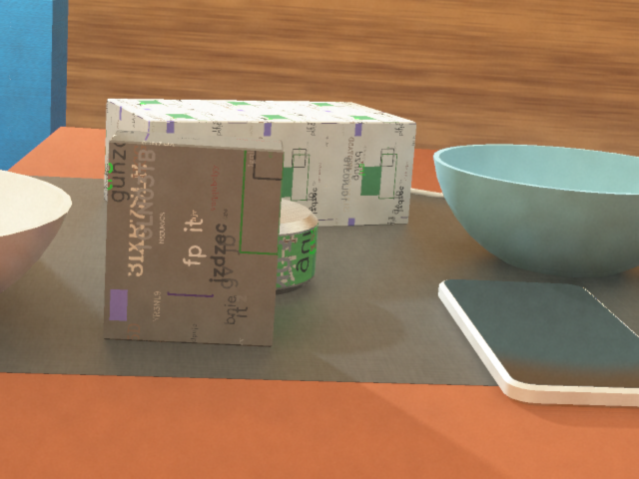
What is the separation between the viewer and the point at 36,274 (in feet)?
1.97

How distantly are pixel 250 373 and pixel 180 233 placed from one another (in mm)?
65

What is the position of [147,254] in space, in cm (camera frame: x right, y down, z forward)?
(-7.0, 0.6, 50.2)

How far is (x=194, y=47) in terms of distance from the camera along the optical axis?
1154mm

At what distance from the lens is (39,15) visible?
2.90 metres

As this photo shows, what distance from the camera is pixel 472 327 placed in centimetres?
53.5

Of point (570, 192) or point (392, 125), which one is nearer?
point (570, 192)

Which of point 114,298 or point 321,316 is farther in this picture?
point 321,316

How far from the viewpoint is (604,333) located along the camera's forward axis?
1.764 feet

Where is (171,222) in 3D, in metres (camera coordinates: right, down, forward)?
(-0.060, -0.007, 0.499)

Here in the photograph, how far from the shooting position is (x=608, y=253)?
63.9 cm

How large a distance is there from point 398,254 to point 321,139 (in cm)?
9.0

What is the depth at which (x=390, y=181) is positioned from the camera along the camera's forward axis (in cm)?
75.7

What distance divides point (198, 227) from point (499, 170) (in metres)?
0.30

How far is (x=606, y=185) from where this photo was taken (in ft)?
2.45

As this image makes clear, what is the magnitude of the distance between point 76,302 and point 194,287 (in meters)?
0.08

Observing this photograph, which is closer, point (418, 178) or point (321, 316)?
point (321, 316)
